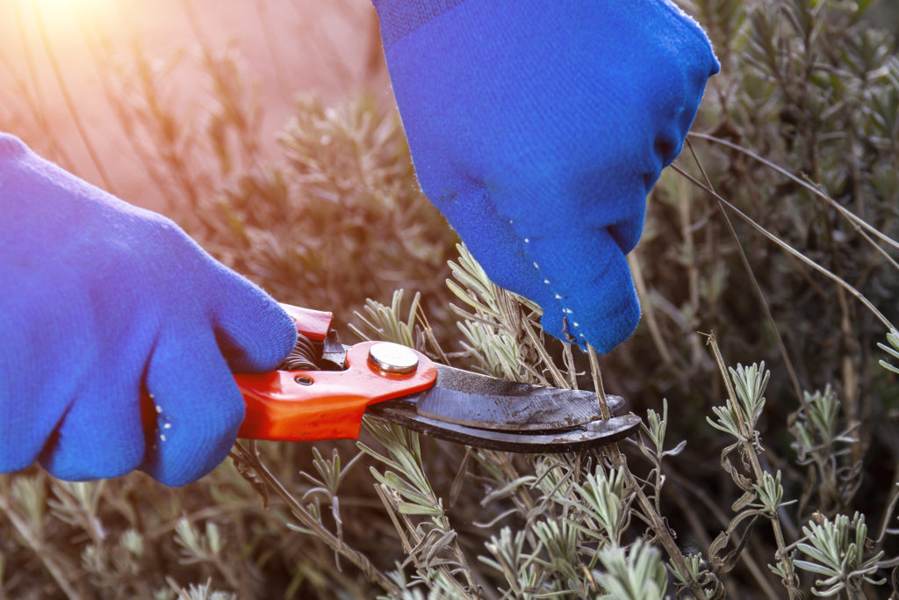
In the actual world, the pruning shears at 414,399 is how far from the bright orange plastic grip at 323,392?
A. 7.9 centimeters
B. 13.0 centimeters
C. 2.9 centimeters
D. 4.8 centimeters
Answer: C
In the actual world, the woody lavender stem at 753,464 is how far from the curved cutting blade at 502,437?
A. 4.1 centimeters
B. 22.5 centimeters
C. 12.8 centimeters
D. 7.3 centimeters
Answer: D
Sanity check: how long is the curved cutting blade at 502,437 really?
A. 13.5 centimeters
B. 2.7 centimeters
C. 4.6 centimeters
D. 7.9 centimeters
Answer: D
How far back from the lens is the curved cutting blade at 502,437?
A. 30.6 centimeters
B. 14.7 centimeters
C. 63.8 centimeters
D. 7.1 centimeters
Answer: A
